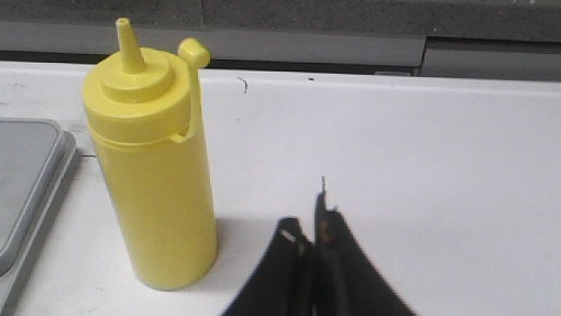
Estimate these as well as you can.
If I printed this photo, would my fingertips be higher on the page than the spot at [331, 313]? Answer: Yes.
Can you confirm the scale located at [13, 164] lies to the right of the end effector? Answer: No.
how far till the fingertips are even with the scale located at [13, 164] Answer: About 273 millimeters.
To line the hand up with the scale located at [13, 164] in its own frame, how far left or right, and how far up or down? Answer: 224 millimeters to the left, 114 millimeters down.
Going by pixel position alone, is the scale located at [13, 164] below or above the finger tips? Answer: Above.
